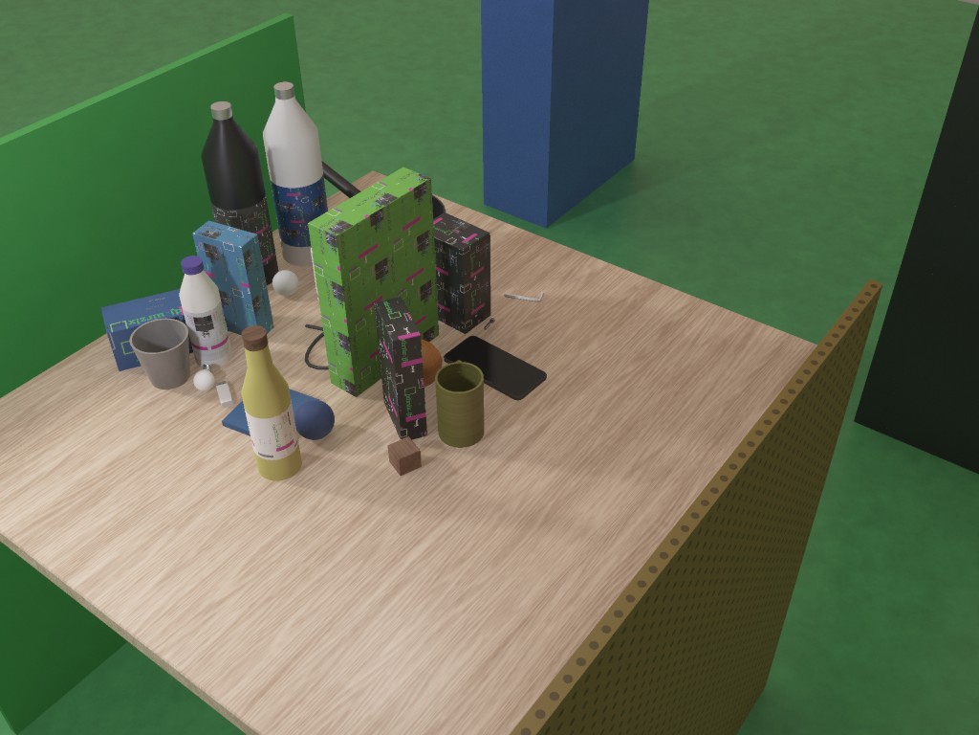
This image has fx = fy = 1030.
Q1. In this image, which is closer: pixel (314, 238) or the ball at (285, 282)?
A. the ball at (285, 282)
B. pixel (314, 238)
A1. B

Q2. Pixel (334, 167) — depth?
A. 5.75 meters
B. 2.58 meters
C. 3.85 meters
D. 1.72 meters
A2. C

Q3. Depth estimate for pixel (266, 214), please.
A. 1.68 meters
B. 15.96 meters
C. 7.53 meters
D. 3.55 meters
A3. A

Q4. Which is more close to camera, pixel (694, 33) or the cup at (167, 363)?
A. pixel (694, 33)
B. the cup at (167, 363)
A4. B

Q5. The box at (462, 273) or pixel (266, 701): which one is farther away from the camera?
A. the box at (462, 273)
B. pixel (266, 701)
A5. A

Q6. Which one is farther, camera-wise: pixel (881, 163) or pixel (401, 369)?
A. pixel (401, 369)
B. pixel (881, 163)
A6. B

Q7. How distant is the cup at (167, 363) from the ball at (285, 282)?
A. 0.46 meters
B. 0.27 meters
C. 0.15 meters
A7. B

